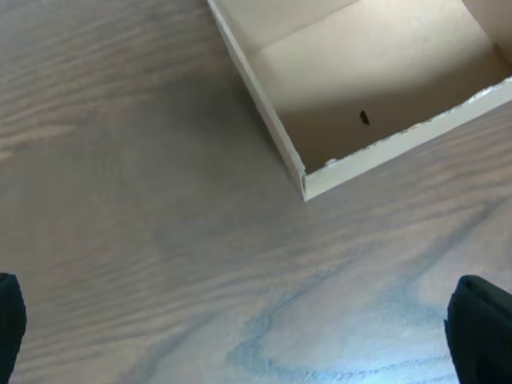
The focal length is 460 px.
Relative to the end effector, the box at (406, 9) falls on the right.
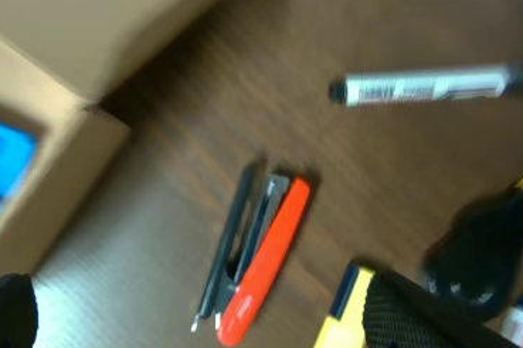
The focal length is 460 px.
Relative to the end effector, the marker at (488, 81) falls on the right.
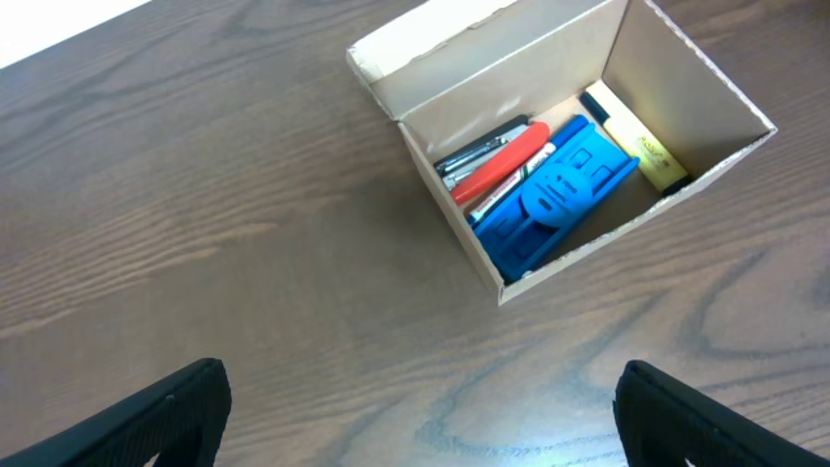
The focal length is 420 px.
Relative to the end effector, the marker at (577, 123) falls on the right.
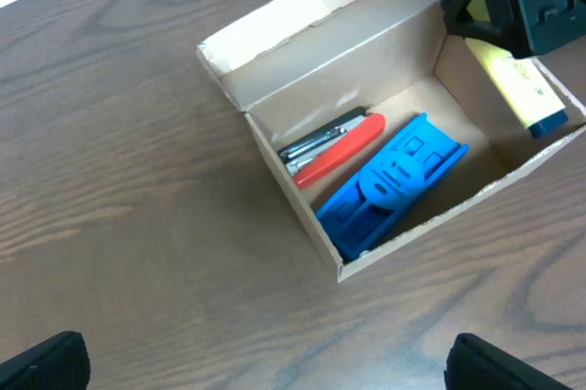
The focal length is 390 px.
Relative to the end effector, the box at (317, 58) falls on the right.
